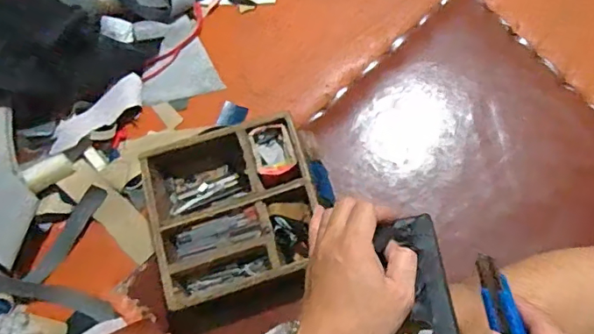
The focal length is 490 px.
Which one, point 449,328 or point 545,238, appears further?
point 545,238

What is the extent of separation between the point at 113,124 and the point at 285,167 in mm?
289

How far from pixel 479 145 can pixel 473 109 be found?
0.062 meters

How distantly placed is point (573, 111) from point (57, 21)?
2.666ft

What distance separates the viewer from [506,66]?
77.0 cm

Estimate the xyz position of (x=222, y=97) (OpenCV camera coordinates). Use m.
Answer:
(-0.114, -0.115, 0.829)

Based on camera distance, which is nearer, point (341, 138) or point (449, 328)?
point (449, 328)

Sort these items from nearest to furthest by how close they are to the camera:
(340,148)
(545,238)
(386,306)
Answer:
1. (386,306)
2. (545,238)
3. (340,148)

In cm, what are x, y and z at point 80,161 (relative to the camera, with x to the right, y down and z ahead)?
(-31.2, -1.0, 79.2)

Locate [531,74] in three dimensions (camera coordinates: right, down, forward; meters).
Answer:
(0.395, -0.154, 0.762)

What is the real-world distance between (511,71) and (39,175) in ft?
2.409

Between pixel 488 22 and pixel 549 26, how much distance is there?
0.103 meters

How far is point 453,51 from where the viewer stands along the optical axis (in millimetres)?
790

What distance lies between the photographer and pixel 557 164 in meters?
0.711

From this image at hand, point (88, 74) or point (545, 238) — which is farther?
point (88, 74)

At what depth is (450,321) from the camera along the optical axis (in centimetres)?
41.8

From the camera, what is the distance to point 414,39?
80.8 cm

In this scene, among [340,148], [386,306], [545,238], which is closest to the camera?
[386,306]

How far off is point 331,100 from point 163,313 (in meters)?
0.405

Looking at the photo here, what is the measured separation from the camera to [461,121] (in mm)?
758

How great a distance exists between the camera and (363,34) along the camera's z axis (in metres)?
0.824

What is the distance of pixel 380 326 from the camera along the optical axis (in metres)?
0.380

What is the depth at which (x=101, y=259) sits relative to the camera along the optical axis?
824 millimetres
